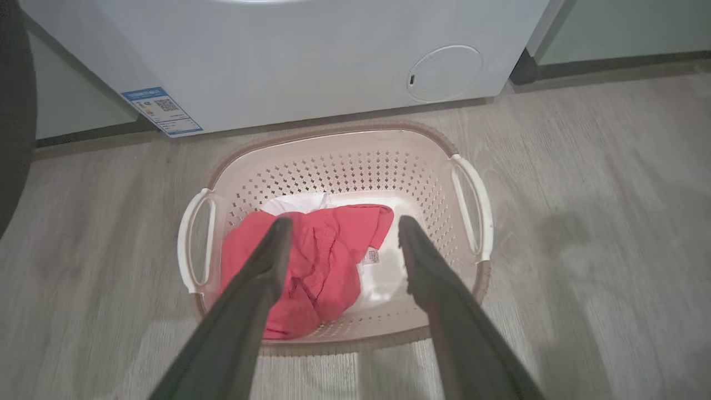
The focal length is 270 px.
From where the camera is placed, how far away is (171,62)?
34.5 cm

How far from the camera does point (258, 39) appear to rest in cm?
32.8

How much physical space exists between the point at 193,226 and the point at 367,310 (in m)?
0.237

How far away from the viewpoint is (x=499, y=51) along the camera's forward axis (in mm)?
377

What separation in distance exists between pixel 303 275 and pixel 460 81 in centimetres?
36.7

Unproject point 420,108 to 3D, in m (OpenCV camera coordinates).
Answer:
(0.121, -0.154, 0.502)

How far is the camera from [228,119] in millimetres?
462

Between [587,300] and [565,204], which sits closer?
[587,300]

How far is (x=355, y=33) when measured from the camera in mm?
333

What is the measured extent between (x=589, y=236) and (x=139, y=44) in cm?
64.9

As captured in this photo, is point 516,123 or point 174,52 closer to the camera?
point 174,52

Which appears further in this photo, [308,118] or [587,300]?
[308,118]

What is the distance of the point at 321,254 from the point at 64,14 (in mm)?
389

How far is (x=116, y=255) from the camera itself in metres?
0.453

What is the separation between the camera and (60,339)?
405 millimetres

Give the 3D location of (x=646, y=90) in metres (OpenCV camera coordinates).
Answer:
(0.549, -0.192, 0.483)

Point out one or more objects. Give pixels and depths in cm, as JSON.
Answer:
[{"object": "bright red garment", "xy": [323, 261], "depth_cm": 33.8}, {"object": "blue sticker", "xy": [161, 111], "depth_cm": 42.9}, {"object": "thin white garment", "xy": [294, 203], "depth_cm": 40.7}, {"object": "round filter cover", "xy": [444, 71], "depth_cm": 40.4}]

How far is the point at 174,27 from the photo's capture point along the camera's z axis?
0.303m
